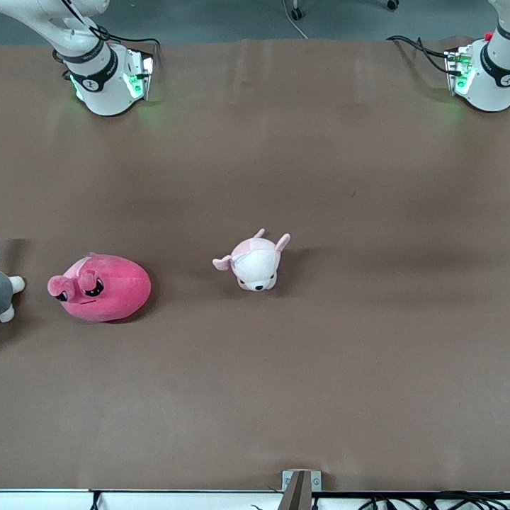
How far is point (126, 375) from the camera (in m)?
1.044
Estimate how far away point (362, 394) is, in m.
1.020
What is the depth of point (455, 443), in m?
0.983
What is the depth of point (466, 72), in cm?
127.5
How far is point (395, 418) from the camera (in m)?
1.002
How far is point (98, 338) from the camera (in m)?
1.077
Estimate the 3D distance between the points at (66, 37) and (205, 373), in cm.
82.1
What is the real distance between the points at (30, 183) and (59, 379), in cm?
52.3
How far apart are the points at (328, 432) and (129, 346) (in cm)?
48.6
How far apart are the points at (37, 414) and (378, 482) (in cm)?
74.6
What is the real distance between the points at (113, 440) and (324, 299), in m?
0.550
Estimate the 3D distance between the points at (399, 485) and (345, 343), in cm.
30.6
